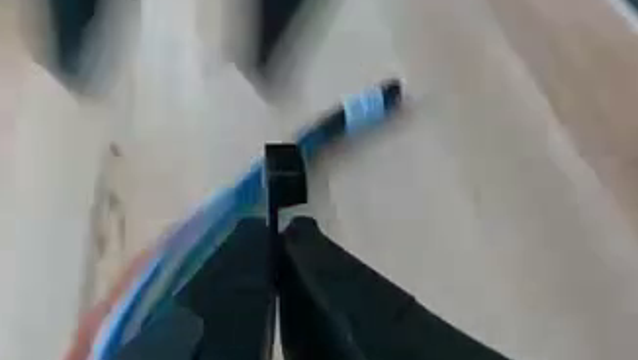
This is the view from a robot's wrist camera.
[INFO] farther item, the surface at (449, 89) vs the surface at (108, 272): The surface at (449, 89).
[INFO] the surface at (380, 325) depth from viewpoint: 7.1 cm.
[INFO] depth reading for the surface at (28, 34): 32.7 cm.
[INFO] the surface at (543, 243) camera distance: 21.4 cm.
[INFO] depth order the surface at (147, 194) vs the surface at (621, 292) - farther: The surface at (147, 194).
